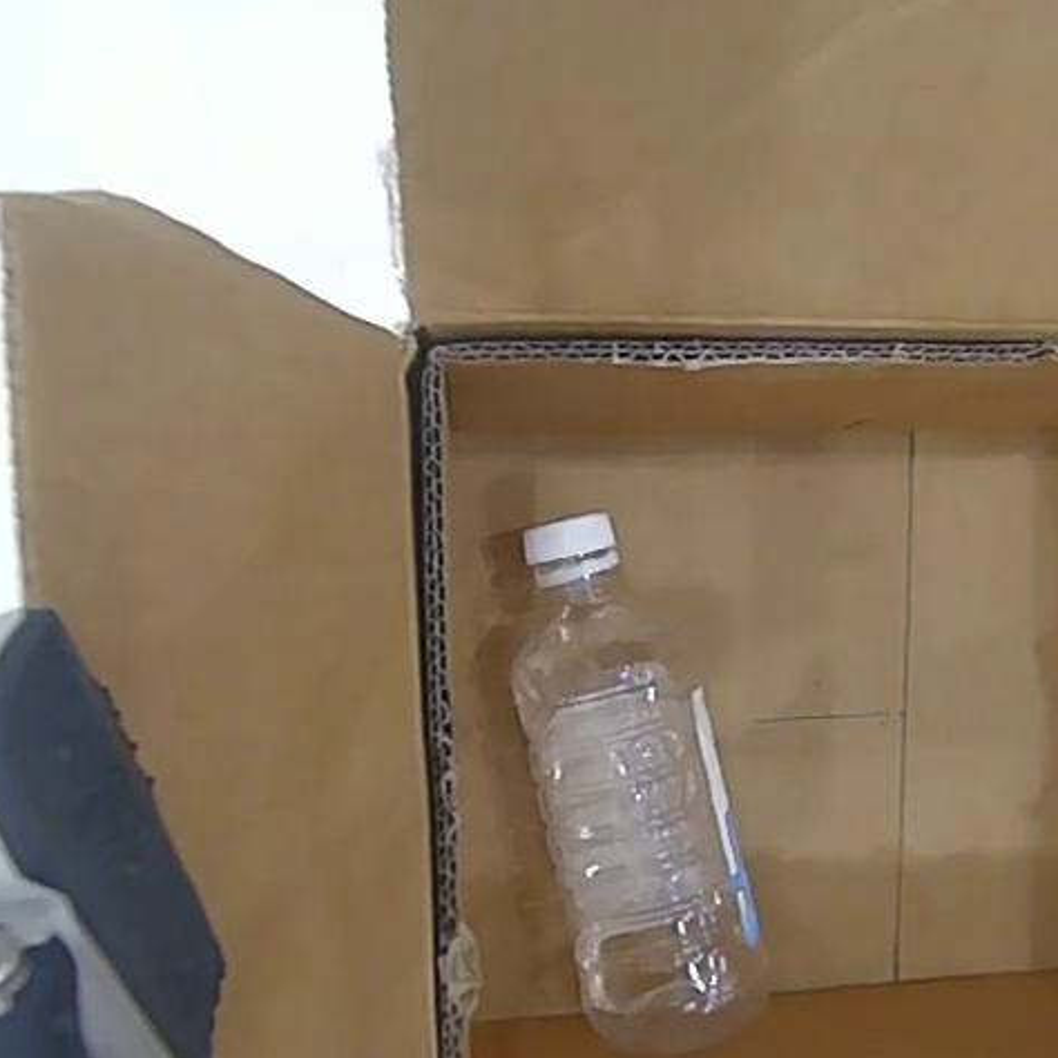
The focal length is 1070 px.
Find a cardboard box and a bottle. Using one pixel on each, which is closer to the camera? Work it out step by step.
Cardboard box: at (1041, 172), depth ≈ 21.1 cm
Bottle: at (626, 755), depth ≈ 35.3 cm
Comparison: 21.1 < 35.3
Closer to the camera: cardboard box
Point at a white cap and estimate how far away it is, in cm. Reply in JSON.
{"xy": [565, 550], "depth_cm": 36.6}
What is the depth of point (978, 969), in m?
0.434
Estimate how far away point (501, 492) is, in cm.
38.8
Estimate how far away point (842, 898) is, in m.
0.423
